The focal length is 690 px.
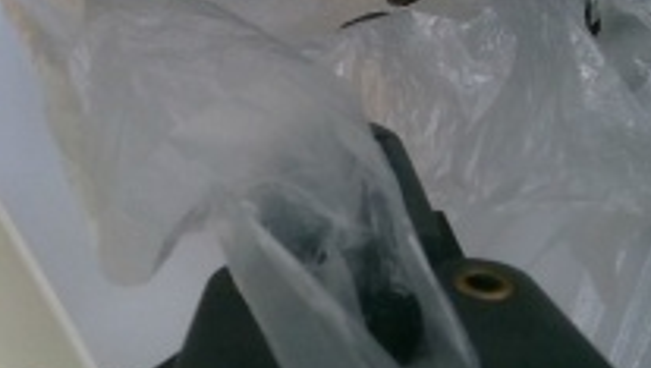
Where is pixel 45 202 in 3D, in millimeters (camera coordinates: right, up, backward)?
(-125, -8, -294)

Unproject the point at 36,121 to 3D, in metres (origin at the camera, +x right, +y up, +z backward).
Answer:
(-0.140, 0.030, -0.316)

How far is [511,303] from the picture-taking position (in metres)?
0.074

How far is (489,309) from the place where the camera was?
0.239 ft

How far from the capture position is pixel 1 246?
18.5 centimetres

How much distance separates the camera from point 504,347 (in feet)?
0.222

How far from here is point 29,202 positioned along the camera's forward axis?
0.954 feet

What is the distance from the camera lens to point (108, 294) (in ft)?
0.936

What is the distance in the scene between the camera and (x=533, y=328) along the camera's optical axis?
0.070m

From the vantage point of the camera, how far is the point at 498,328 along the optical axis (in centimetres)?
7.0

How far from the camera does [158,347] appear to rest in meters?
0.284
